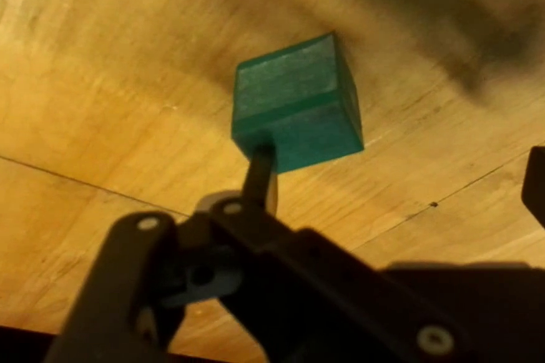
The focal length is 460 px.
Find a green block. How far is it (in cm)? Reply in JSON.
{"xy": [294, 101], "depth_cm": 14.5}
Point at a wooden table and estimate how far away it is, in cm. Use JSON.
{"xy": [44, 107], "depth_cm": 18.2}
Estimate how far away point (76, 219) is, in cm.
23.8
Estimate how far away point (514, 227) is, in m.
0.270
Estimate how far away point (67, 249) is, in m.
0.259
